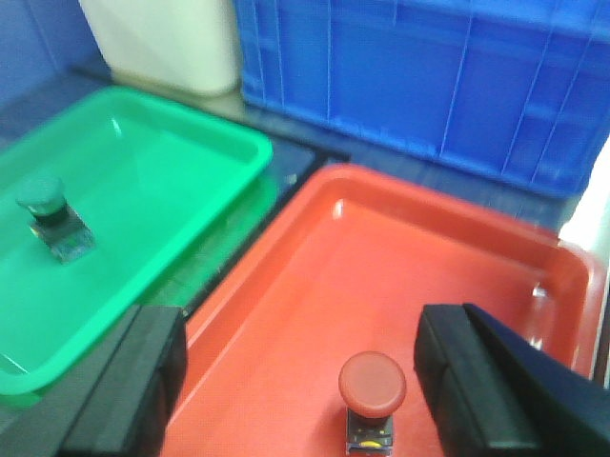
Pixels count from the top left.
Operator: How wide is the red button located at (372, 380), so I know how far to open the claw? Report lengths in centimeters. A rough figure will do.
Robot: 4 cm
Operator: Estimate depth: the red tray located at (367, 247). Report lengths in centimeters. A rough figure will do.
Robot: 44 cm
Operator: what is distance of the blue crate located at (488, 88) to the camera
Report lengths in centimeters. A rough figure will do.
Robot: 44 cm
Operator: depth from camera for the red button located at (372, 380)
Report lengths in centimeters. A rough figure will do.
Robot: 27 cm
